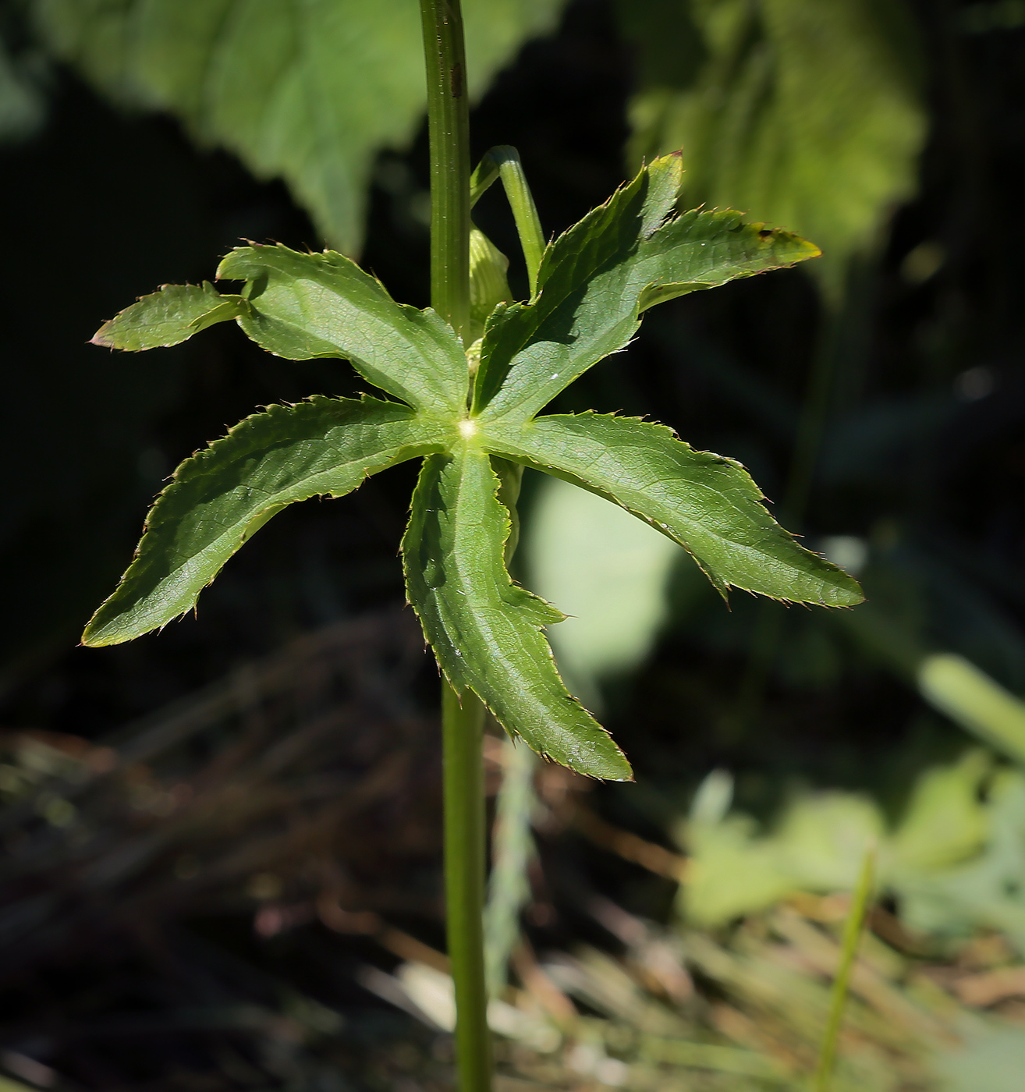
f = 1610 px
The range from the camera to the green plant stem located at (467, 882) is 7.2 in.
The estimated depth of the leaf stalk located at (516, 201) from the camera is 6.5 in.
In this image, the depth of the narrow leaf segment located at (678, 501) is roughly 6.3 in.
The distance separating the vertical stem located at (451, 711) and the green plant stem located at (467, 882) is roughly 0.9 in.
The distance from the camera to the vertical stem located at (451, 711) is 6.8 in.
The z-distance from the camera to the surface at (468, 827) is 7.1 in.
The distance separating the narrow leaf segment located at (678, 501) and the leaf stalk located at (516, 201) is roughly 1.4 in.
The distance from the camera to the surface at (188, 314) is 6.3 in.
